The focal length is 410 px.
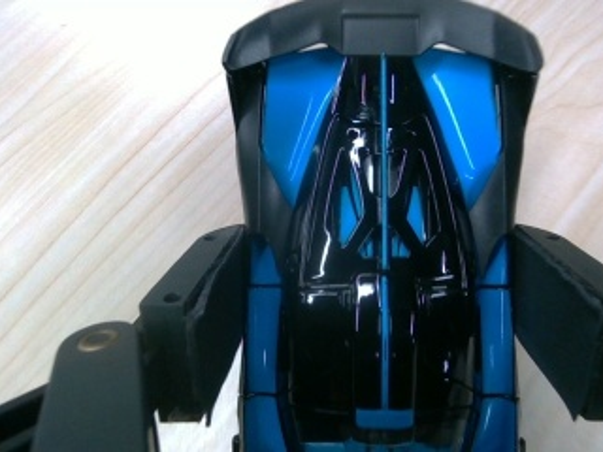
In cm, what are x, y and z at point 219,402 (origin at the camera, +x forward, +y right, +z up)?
(13.2, -2.6, -5.6)

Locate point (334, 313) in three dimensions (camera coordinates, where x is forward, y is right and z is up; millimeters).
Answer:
(81, 7, -17)

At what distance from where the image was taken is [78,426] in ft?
0.163

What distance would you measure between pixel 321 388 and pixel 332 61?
6.7cm

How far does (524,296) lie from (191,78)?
0.152 meters

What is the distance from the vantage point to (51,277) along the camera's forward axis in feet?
0.520

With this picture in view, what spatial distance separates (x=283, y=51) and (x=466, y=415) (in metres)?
0.084

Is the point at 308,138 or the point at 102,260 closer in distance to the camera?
the point at 308,138

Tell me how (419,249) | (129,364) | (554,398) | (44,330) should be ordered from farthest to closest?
(44,330), (554,398), (419,249), (129,364)

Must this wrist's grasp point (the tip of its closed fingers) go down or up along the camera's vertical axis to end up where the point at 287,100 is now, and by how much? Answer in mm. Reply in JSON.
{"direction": "up", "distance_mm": 34}

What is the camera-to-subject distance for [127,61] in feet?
0.604

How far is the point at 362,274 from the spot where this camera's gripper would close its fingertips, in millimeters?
33

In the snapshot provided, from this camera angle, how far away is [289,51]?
3.38 inches

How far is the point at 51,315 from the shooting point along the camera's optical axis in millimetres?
154

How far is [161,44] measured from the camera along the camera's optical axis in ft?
0.603

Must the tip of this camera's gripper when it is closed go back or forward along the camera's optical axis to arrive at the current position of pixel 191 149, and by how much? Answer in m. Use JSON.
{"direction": "forward", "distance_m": 0.052}

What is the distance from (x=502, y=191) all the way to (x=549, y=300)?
0.079 ft

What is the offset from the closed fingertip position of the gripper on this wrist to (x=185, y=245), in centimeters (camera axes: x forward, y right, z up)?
(4.0, -6.1, 0.0)

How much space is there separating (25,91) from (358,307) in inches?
7.35

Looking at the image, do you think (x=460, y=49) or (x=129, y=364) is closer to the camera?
(x=129, y=364)

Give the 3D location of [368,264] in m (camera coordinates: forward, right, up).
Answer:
(0.081, 0.014, -0.008)

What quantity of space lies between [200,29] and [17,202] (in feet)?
0.338

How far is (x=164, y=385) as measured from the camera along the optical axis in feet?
0.227

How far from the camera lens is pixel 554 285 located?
70 millimetres

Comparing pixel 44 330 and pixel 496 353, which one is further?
pixel 44 330

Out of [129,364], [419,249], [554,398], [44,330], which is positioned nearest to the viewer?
[129,364]

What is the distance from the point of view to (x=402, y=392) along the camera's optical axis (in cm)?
7.8
